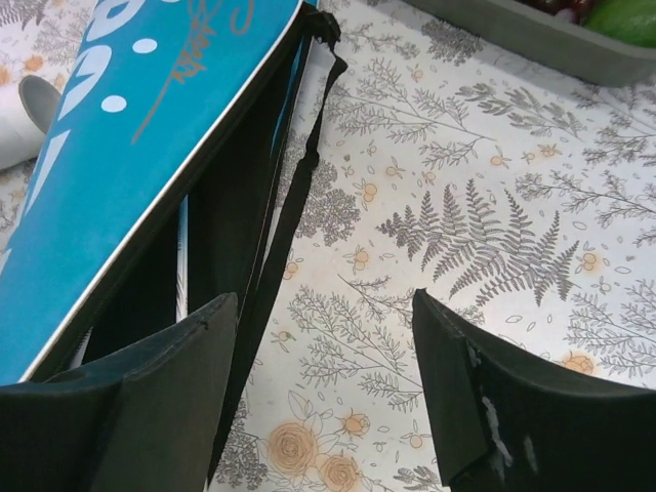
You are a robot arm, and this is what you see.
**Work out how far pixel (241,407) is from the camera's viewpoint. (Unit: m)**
0.332

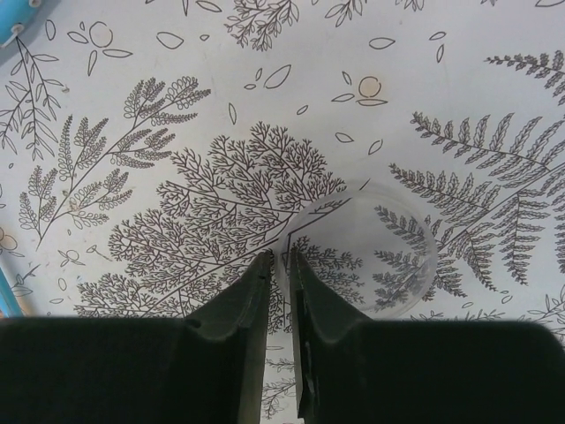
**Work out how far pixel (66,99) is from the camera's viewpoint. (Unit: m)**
0.129

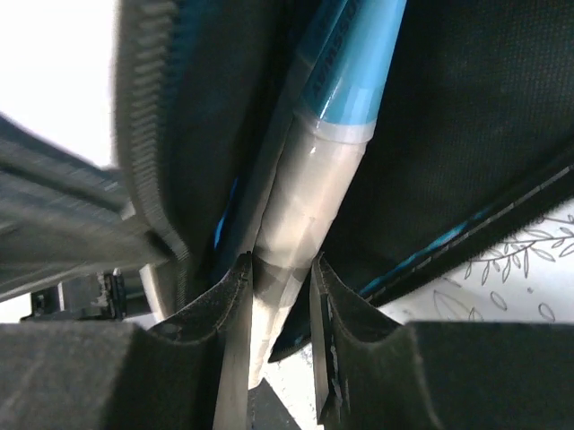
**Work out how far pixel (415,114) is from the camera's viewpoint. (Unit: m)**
0.145

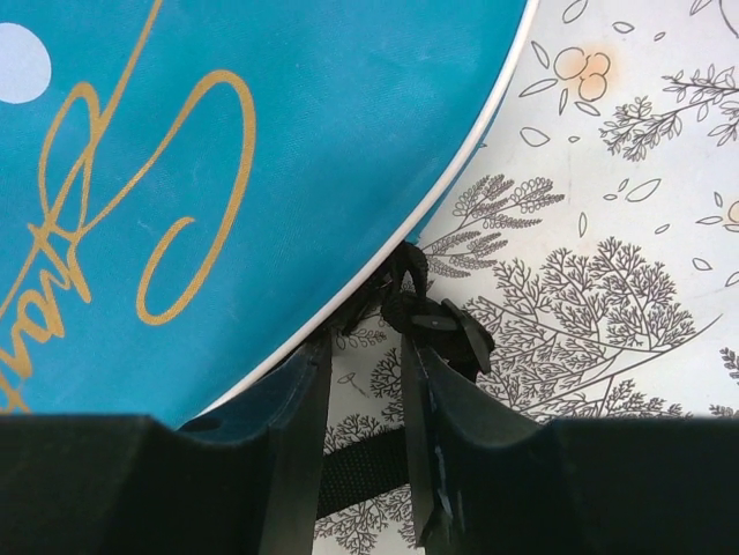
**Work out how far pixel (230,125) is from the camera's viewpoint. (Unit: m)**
0.133

